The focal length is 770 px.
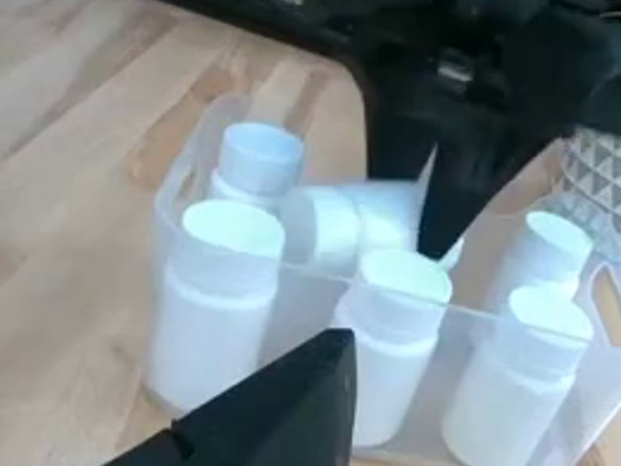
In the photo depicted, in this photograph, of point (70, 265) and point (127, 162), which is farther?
point (127, 162)

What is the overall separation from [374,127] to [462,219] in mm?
60

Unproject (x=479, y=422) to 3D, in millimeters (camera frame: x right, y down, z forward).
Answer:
(64, 72, 289)

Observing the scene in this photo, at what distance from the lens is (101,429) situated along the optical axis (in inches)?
11.55

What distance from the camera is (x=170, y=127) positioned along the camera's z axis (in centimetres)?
51.7

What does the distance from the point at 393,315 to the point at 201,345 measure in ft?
0.226

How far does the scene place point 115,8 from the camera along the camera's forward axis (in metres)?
0.684

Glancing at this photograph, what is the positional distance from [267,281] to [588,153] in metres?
0.326

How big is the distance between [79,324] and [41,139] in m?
0.160

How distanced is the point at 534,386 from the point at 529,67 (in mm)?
116

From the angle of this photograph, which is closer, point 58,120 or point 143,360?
point 143,360

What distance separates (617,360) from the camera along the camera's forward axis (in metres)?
0.271

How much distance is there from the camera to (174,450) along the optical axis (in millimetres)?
73

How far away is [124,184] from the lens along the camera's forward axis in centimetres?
44.2

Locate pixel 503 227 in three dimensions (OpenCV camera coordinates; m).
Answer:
(0.099, -0.003, 0.388)

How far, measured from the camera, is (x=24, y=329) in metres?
0.329

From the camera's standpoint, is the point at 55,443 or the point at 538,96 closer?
the point at 538,96

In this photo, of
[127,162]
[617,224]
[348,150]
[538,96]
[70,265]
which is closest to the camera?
[538,96]

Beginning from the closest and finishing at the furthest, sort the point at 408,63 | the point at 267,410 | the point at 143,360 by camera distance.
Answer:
the point at 267,410 → the point at 408,63 → the point at 143,360

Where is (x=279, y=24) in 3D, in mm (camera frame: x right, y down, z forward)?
(-24, -189, 728)

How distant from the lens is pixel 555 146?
70.3 cm

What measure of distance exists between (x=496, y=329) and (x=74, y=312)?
0.177 m

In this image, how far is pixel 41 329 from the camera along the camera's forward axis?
33.1 cm
